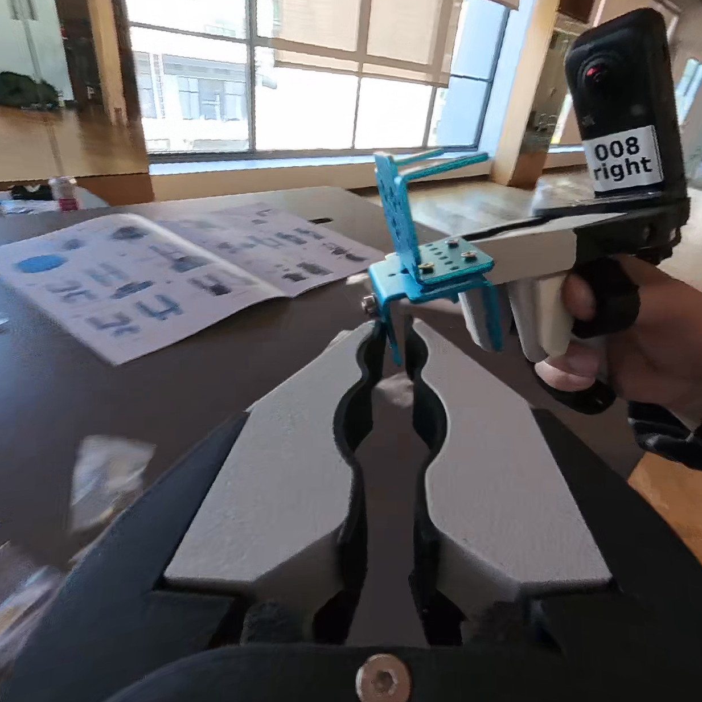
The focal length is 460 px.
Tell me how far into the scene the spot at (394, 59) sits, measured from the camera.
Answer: approximately 4744 mm
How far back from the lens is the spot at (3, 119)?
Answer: approximately 2527 mm
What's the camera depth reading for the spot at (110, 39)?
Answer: approximately 2631 mm
